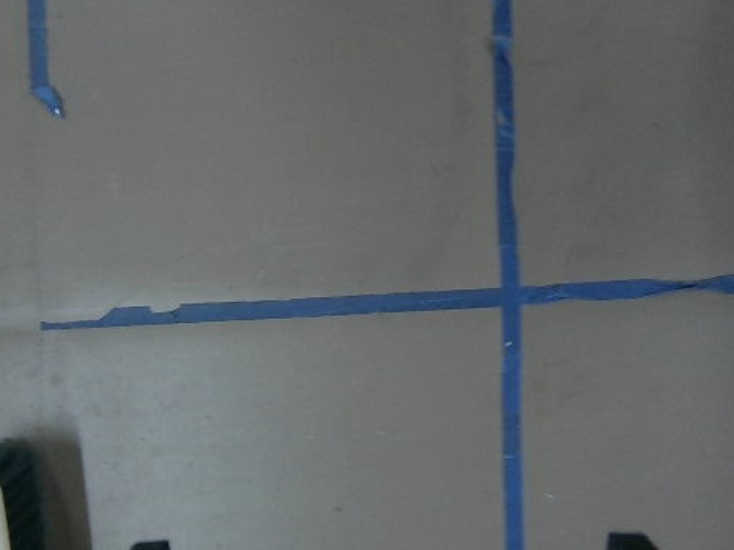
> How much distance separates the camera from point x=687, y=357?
401 mm from the camera.
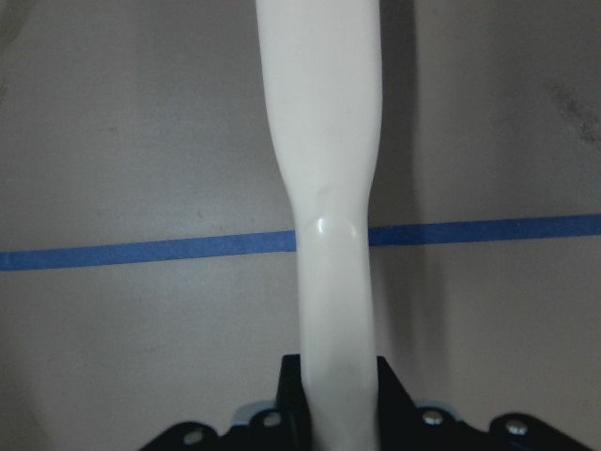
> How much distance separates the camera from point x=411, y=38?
189 mm from the camera.
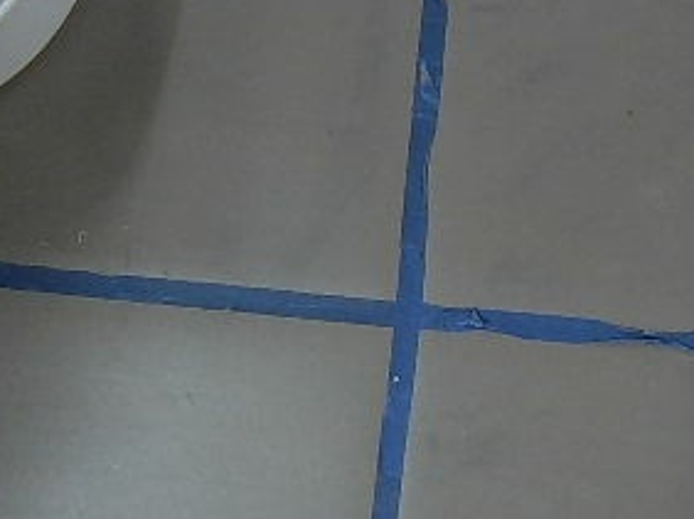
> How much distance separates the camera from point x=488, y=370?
431 mm from the camera.
